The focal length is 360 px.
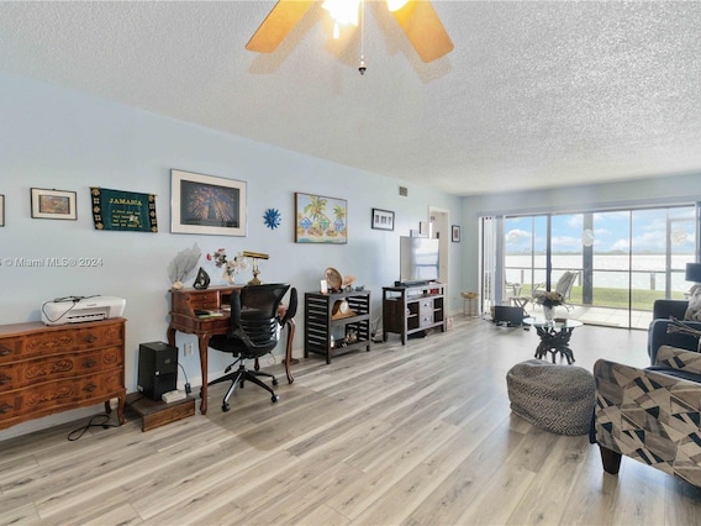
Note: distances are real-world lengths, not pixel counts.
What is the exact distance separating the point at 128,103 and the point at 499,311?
6040 mm

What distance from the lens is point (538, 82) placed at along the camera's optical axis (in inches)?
97.9

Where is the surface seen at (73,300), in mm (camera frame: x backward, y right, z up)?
(-2340, -1868, -254)

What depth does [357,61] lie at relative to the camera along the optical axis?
2.19 metres

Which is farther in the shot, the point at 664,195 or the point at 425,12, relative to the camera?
the point at 664,195

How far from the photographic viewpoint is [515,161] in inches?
181

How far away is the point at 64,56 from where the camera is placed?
6.90 ft

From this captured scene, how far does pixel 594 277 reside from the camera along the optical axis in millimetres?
6922

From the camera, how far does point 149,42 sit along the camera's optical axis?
1970 millimetres

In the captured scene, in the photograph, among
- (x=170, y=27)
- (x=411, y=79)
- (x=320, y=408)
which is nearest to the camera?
(x=170, y=27)

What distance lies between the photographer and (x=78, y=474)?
6.42 ft

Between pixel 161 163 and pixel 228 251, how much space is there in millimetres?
989

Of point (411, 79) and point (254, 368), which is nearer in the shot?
point (411, 79)

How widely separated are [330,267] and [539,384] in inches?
107

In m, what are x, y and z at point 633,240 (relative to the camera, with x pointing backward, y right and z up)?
(-6.22, 4.79, 0.39)

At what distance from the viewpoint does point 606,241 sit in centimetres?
672

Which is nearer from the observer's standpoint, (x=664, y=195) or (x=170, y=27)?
(x=170, y=27)

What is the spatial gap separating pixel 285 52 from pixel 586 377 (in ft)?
9.43

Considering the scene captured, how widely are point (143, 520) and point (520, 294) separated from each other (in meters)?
7.43

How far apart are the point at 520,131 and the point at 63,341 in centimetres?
409

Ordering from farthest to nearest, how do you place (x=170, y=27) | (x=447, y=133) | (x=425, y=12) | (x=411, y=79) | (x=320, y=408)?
(x=447, y=133)
(x=320, y=408)
(x=411, y=79)
(x=170, y=27)
(x=425, y=12)

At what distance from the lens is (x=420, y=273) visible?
5.55 metres

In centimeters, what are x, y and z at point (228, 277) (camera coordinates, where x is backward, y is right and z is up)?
(-333, -115, -13)
